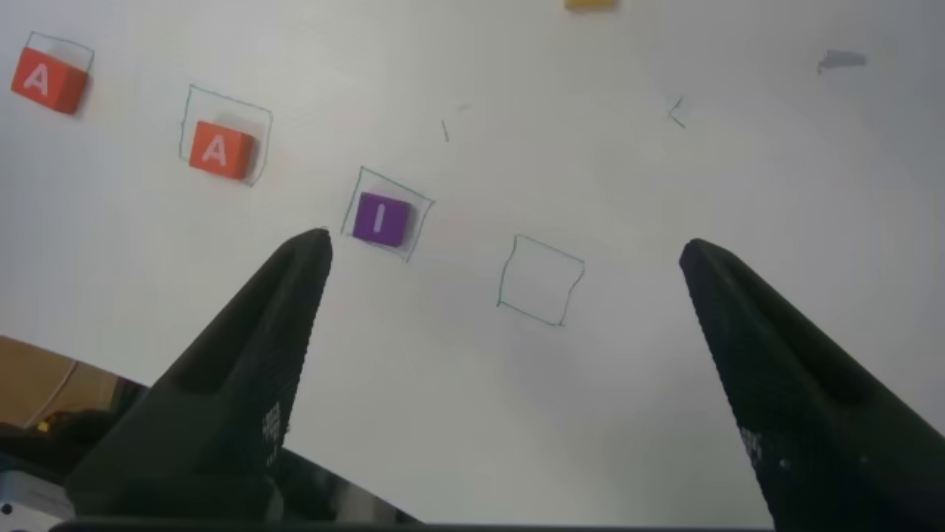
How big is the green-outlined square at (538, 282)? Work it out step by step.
True span ≈ 5.0 cm
Opposite edges: (527, 316), (552, 246)
Apparent span = sqrt((552 - 527)^2 + (316 - 246)^2) = 74 px
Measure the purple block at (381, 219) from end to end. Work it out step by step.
True span ≈ 3.3 cm
Opposite edges: (356, 214), (406, 225)
Apparent span = sqrt((406 - 356)^2 + (225 - 214)^2) = 51 px
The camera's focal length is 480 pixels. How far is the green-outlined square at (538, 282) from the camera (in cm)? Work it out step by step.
Distance = focal length * true span / apparent span = 480 * 5.0 / 74 = 32.4 cm
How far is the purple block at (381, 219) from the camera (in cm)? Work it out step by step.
Distance = focal length * true span / apparent span = 480 * 3.3 / 51 = 31.1 cm
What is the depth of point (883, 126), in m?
0.303
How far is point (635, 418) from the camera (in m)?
0.334
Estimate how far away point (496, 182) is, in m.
0.314
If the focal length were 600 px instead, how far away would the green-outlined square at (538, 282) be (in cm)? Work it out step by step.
Distance = focal length * true span / apparent span = 600 * 5.0 / 74 = 40.5 cm
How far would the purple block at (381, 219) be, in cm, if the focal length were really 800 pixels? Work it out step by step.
Distance = focal length * true span / apparent span = 800 * 3.3 / 51 = 51.8 cm
